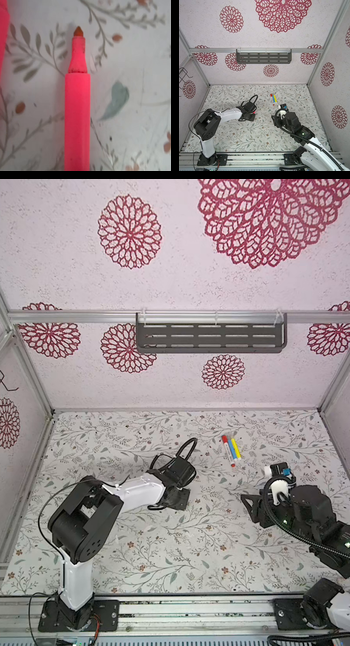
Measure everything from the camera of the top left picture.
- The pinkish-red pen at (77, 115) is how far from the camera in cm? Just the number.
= 8.4
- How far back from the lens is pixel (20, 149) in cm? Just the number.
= 9.0
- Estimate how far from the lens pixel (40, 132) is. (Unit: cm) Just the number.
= 9.2
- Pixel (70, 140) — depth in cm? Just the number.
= 8.4
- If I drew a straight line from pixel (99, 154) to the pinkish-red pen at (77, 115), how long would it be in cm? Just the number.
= 3.3
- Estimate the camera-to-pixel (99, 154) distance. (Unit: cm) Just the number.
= 9.6
